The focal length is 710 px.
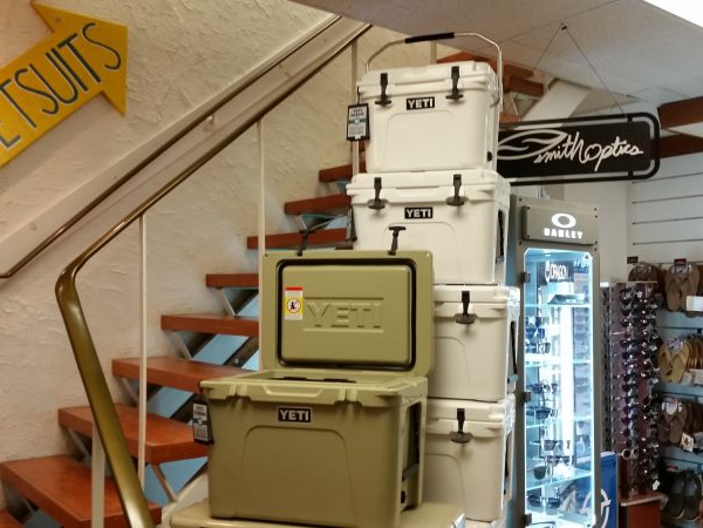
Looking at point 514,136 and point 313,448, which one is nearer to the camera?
point 313,448

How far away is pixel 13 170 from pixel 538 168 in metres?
2.50

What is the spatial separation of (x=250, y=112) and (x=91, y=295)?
1386mm

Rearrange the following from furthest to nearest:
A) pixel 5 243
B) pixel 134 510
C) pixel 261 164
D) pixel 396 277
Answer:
pixel 5 243 → pixel 261 164 → pixel 396 277 → pixel 134 510

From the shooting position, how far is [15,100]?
11.5ft

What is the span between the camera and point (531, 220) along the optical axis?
3353mm

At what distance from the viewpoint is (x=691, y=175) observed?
19.0 feet

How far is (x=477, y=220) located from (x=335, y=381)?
2.78ft

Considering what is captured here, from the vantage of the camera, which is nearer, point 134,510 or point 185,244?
point 134,510

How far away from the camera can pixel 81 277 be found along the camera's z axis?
12.2 ft

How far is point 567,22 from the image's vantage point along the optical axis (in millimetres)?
3074

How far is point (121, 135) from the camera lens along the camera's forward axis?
389 cm

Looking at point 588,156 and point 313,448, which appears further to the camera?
point 588,156

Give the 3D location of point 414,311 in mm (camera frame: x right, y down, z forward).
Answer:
(216, 163, 2438)

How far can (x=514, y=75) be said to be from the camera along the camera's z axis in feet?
12.5

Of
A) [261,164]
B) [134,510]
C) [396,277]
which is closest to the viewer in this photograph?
[134,510]

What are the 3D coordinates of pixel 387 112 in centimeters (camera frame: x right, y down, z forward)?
(14, -60, 282)

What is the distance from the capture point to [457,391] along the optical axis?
260 cm

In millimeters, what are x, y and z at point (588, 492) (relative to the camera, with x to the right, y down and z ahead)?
(1301, 1250, 3856)

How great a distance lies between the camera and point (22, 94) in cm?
353

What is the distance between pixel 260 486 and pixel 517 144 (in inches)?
77.4

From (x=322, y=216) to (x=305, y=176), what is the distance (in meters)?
0.34

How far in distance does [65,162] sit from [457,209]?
84.4 inches
